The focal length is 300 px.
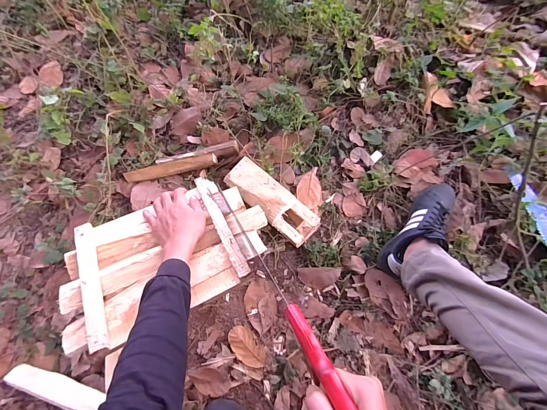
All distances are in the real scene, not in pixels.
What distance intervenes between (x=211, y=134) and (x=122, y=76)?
1.084ft

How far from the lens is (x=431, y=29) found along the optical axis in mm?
1034

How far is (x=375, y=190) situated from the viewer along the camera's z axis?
80.5 cm

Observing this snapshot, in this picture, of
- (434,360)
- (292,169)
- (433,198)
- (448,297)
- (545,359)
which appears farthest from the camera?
(292,169)

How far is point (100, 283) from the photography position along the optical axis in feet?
1.70

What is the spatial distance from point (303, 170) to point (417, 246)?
1.154 feet

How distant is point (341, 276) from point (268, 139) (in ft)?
1.45

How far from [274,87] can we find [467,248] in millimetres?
666

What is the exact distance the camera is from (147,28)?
1.04 metres

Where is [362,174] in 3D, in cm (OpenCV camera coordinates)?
(24.8, -8.6, 82.0)

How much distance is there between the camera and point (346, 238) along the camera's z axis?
2.545 feet

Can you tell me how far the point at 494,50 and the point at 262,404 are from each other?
1298mm

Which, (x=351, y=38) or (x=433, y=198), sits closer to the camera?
(x=433, y=198)

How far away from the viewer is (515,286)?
69.8cm

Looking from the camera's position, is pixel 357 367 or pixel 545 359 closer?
pixel 545 359

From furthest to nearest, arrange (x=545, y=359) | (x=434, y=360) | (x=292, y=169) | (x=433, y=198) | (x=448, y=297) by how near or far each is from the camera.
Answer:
(x=292, y=169), (x=433, y=198), (x=434, y=360), (x=448, y=297), (x=545, y=359)

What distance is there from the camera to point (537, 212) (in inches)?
28.77

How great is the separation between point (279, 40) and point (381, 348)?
98.1 centimetres

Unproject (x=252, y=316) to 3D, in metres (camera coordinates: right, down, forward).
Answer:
(-0.052, 0.275, 0.733)

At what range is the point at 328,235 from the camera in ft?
2.58

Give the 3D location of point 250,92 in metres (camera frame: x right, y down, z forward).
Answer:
(-0.072, -0.356, 0.928)

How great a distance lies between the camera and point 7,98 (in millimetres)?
991

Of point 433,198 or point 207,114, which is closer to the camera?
point 433,198
